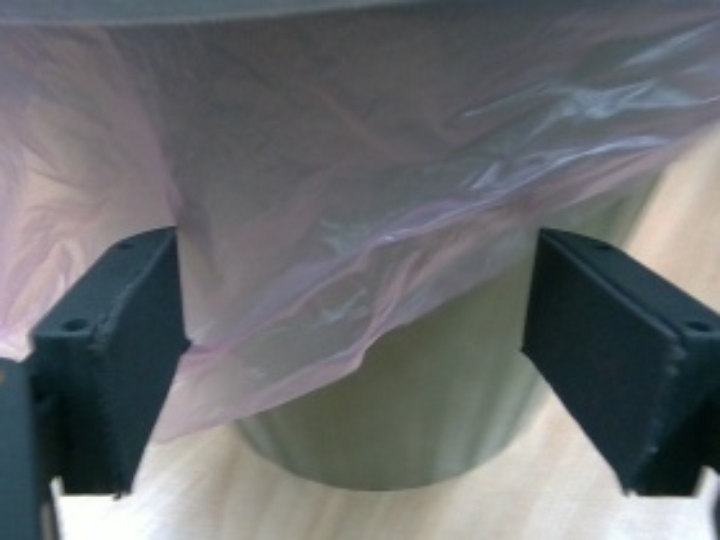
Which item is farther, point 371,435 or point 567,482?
point 567,482

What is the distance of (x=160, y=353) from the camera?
0.277 ft

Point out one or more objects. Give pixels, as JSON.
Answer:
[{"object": "bag", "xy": [307, 338]}]

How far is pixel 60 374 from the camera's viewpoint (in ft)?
0.213

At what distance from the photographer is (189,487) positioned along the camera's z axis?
0.218 metres

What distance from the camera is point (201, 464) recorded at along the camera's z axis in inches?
8.83

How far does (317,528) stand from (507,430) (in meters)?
0.079

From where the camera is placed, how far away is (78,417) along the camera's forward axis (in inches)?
2.63

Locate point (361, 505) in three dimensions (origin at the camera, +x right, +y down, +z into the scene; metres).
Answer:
(0.000, 0.088, 0.212)

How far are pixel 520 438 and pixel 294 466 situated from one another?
0.090 metres

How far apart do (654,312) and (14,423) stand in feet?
0.257

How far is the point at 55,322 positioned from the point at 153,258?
20 mm

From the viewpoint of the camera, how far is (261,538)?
204 mm

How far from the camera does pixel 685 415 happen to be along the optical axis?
7.4 centimetres

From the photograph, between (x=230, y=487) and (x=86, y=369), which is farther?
(x=230, y=487)

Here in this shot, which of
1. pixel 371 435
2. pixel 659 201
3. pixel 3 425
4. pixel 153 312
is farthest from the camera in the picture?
pixel 659 201

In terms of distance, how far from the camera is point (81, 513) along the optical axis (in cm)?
21.2

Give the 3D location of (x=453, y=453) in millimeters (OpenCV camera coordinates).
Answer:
(33, 65, 203)
